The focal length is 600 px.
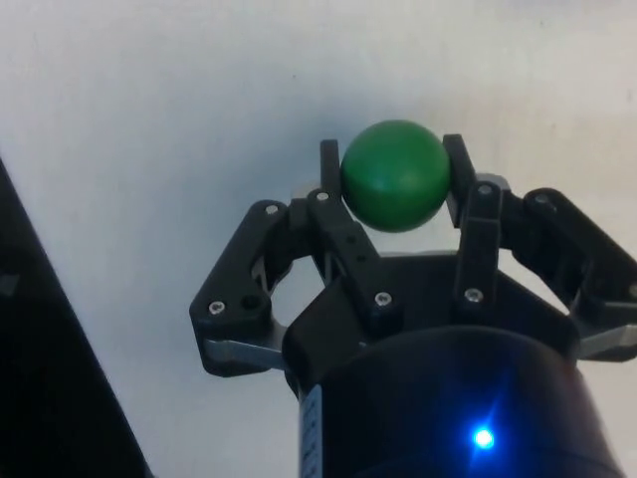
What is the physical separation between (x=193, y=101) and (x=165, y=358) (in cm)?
20.6

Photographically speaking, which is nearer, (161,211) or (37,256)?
(161,211)

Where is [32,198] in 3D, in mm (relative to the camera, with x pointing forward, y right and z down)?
(355, -167, -30)

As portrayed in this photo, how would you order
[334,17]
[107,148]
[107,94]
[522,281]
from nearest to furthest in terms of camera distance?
[334,17] < [107,94] < [107,148] < [522,281]

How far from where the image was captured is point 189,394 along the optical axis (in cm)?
46.2

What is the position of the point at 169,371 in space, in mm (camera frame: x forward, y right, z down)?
(446, -111, 90)

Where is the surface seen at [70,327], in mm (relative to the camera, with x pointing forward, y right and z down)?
(421, -173, 53)

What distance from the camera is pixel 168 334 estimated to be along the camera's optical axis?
16.54 inches

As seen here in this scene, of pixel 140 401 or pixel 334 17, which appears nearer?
pixel 334 17

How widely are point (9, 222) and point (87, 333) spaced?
0.10 meters

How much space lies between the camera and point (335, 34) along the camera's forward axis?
279 millimetres

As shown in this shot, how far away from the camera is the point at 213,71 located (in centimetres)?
29.5

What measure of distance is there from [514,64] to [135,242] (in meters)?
0.23

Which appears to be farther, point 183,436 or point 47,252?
point 183,436

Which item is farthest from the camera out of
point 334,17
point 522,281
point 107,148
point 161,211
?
point 522,281

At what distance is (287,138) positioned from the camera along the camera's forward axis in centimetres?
31.5

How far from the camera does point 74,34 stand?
0.949ft

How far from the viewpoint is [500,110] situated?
11.67 inches

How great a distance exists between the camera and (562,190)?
1.059ft

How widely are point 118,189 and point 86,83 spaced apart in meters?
0.06

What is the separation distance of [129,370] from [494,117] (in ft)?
1.02

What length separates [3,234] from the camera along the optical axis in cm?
37.3

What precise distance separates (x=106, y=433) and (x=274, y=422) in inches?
5.53
